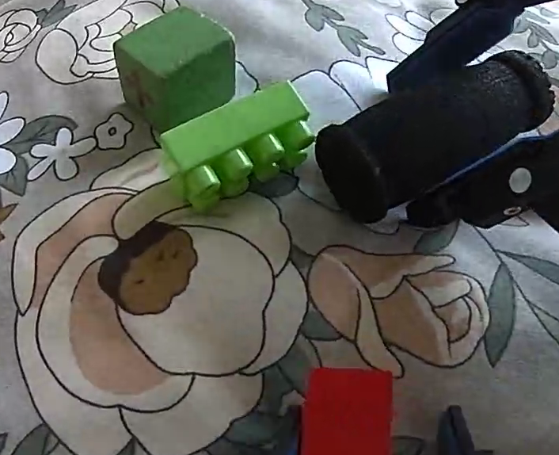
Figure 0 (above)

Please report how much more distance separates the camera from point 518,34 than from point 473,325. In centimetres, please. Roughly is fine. 8 centimeters
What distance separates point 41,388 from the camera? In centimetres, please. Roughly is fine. 11 centimeters
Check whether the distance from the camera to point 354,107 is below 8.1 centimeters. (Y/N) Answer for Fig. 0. N
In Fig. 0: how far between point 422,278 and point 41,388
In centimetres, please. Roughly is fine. 11 centimeters
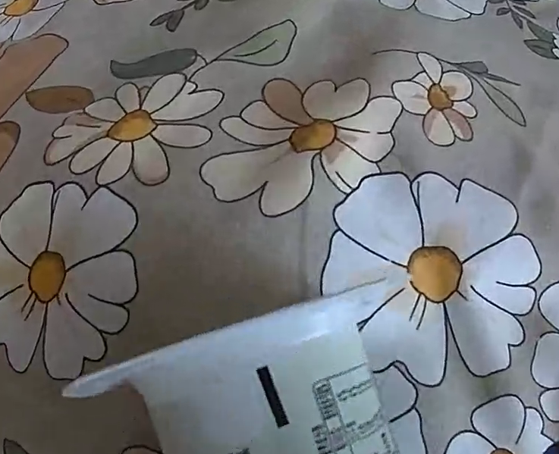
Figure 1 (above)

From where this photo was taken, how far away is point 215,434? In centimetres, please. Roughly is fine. 7 centimeters
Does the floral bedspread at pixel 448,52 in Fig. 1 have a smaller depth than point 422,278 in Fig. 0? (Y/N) N
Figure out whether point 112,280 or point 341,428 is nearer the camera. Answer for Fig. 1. point 341,428
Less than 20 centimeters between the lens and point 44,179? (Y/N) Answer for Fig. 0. Y
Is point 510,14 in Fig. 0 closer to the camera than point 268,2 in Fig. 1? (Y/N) Y
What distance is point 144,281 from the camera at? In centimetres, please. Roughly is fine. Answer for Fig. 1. 13 centimeters
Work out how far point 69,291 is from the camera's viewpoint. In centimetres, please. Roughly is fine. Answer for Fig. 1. 13 centimeters
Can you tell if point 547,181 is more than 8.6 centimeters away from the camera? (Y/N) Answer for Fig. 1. Y
